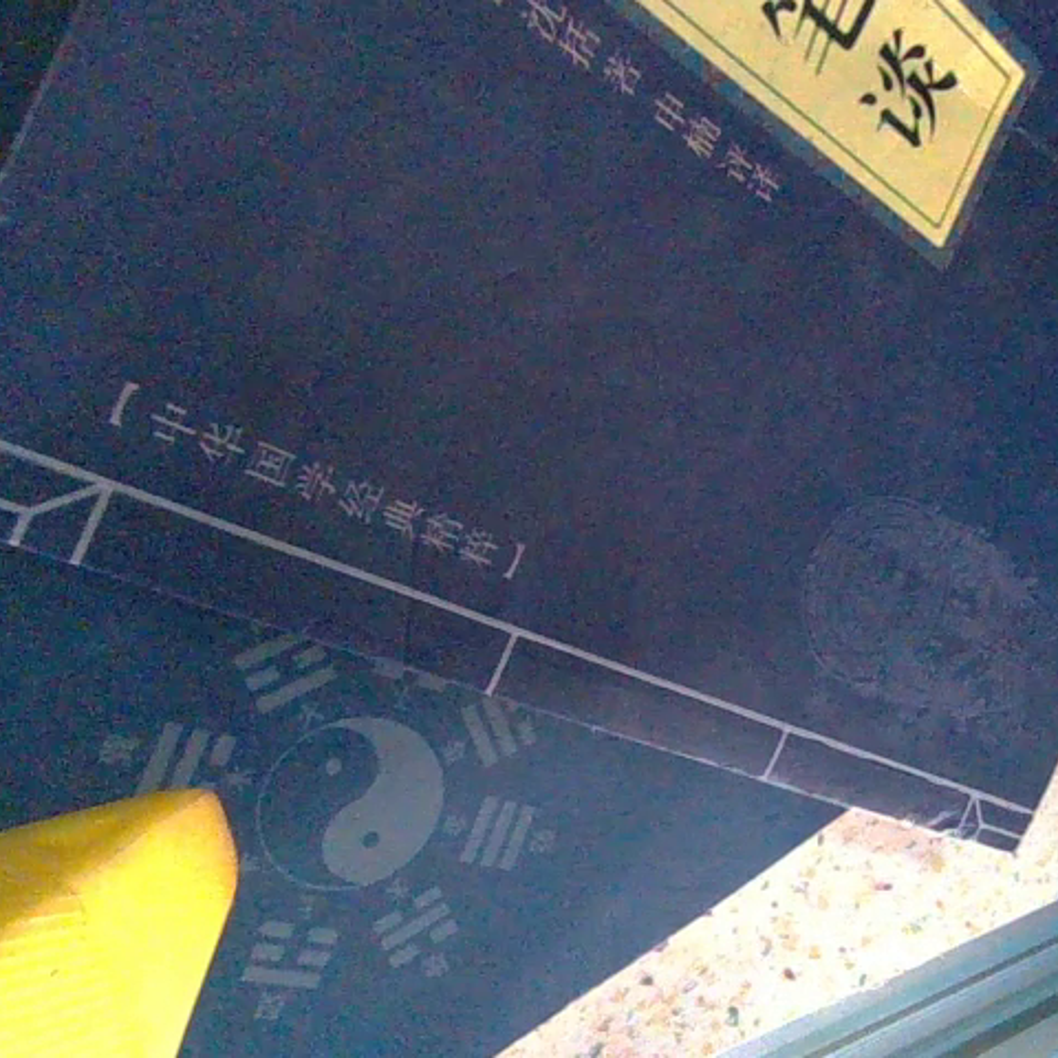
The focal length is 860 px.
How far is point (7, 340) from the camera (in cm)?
8.2
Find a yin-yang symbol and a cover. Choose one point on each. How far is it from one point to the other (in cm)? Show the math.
Yin-yang symbol: at (366, 816), depth ≈ 11.4 cm
Cover: at (598, 375), depth ≈ 11.0 cm
Offset in the image plane ≈ 6.6 cm
Depth offset = 11.4 − 11.0 = 0.4 cm
Straight-line distance = √(offset in the image plane² + depth offset²) = √(6.6² + 0.4²) = 6.6 cm
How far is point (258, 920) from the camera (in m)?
0.110
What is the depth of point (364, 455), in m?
0.099
